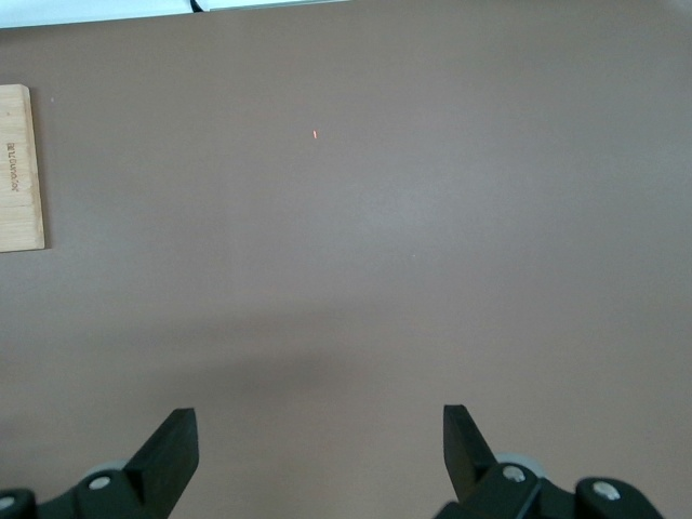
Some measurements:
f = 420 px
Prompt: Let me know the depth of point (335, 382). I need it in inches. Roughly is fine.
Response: 25 in

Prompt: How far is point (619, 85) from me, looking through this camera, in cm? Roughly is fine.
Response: 62 cm

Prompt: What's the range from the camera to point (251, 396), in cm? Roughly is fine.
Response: 62 cm

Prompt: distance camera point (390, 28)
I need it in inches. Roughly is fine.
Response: 24 in

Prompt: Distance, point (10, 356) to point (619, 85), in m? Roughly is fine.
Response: 1.00 m

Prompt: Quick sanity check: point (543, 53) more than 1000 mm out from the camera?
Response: no

